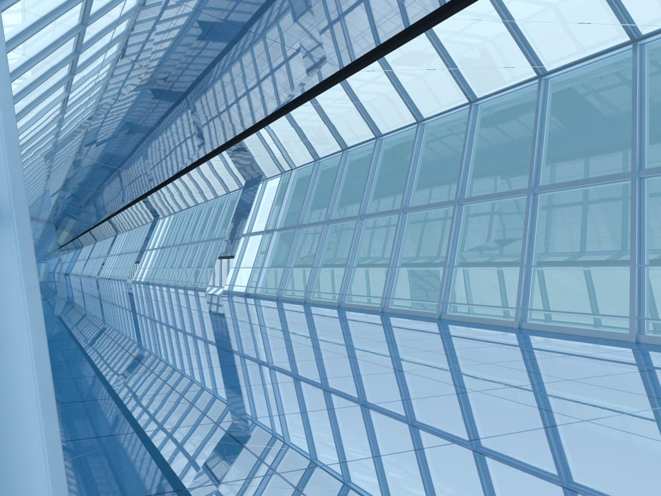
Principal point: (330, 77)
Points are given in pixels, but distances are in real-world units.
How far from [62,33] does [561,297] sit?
158 ft

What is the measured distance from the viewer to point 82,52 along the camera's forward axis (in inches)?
352

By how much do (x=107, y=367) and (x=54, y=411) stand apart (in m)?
5.08

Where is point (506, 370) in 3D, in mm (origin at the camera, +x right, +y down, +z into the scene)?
(1611, 2680, 5005)

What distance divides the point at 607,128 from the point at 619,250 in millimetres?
11191

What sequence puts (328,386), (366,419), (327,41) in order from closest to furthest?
(366,419) → (328,386) → (327,41)

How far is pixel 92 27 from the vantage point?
8002mm

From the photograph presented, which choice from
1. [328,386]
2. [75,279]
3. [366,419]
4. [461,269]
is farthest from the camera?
[75,279]

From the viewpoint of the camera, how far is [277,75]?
8421 millimetres

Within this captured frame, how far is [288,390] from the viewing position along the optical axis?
4.13 metres

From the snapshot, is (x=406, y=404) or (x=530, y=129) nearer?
(x=406, y=404)

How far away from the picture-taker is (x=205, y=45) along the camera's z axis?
789 centimetres

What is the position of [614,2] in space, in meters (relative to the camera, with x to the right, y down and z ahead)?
(3.49, -0.92, 6.70)

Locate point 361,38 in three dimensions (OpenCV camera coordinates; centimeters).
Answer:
(39, -49, 689)

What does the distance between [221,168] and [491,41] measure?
11.2 m

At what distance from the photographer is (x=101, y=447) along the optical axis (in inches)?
110

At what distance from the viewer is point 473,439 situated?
295 centimetres

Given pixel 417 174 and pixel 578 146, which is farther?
pixel 578 146

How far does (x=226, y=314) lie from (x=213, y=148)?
12.1 feet

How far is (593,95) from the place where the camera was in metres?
53.3

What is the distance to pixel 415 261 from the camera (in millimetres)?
40256

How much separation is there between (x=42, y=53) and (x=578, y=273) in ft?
161

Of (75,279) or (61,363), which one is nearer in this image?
(61,363)
